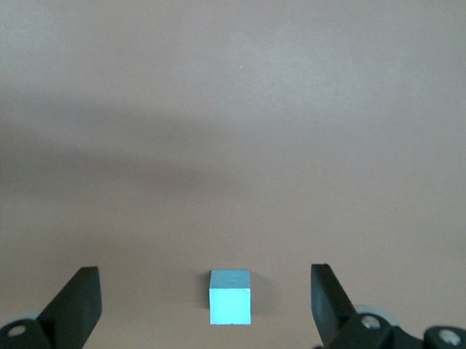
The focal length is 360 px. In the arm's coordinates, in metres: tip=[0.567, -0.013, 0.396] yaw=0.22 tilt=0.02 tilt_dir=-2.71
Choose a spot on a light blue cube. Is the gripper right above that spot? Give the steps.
Light blue cube: pixel (231, 283)
Going straight down, the gripper lands at: (226, 147)
Offset right in the picture ≈ 0.005 m
Offset up in the picture ≈ -0.205 m
Picture right, in the arm's axes = (cos(yaw), sin(yaw)) = (cos(0.22), sin(0.22)) = (0.976, 0.218)
Picture up, in the arm's axes = (-sin(yaw), cos(yaw)) = (-0.218, 0.976)
Move = offset right × picture right + offset up × picture up = 0.005 × (0.976, 0.218) + (-0.205) × (-0.218, 0.976) = (0.050, -0.199) m
Target = tip + move = (0.567, -0.013) + (0.050, -0.199) = (0.617, -0.212) m
Length of the move = √(0.050² + (-0.199)²) = 0.205 m
Lined up (within 0.02 m)? 0.205 ≥ 0.02, so no
